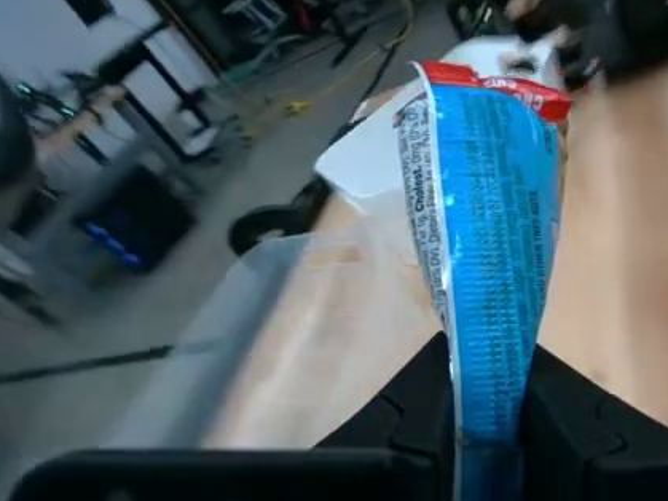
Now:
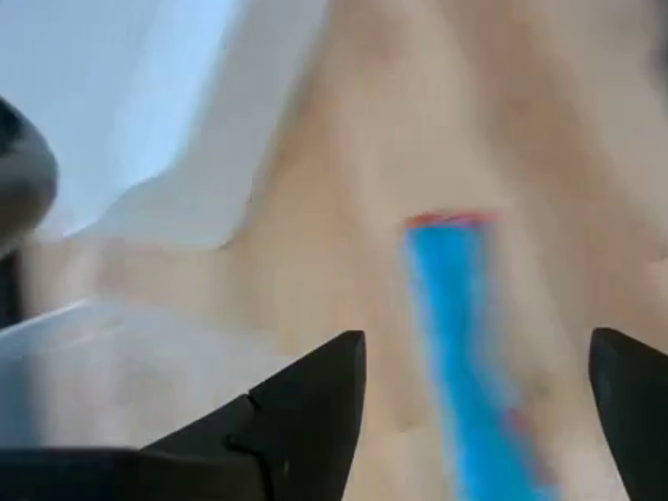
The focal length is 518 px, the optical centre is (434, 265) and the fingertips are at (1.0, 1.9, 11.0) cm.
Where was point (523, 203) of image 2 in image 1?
[629, 280]
